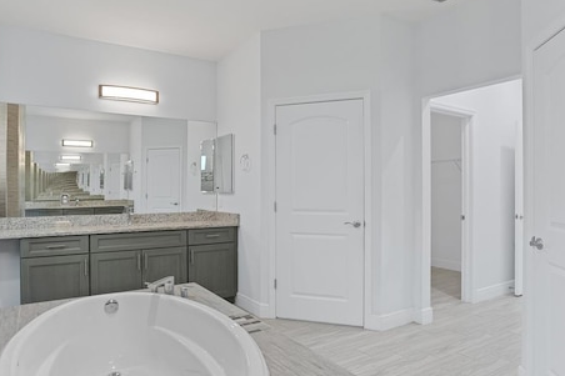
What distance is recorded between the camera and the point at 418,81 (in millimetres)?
3546

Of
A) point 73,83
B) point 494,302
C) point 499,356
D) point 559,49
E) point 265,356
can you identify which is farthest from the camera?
point 494,302

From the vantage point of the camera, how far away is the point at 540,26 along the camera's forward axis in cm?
218

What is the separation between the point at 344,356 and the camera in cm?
274

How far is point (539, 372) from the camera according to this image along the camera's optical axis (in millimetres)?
2177

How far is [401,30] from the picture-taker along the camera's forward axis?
3494 millimetres

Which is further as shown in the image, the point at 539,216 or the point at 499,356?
the point at 499,356

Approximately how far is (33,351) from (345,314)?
2419mm

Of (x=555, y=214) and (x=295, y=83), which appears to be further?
(x=295, y=83)

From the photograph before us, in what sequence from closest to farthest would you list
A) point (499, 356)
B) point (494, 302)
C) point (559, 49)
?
point (559, 49) → point (499, 356) → point (494, 302)

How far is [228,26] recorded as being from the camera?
3404mm

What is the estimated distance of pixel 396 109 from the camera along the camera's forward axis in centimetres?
344

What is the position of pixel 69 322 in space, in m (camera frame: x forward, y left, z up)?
(1.96, 1.13, -0.71)

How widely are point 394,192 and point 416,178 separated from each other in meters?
0.28

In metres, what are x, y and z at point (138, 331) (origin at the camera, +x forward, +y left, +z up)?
(2.19, 0.84, -0.84)

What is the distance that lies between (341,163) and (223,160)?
4.24 feet

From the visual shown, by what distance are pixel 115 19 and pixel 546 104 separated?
120 inches

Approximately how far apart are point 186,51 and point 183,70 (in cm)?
21

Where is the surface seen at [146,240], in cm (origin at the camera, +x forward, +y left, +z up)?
(331, 119, -46)

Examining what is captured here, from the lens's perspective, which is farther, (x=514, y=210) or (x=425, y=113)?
(x=514, y=210)

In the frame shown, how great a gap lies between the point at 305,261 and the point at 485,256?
212 cm

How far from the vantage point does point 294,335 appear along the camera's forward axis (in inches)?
122

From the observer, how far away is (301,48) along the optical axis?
11.5ft
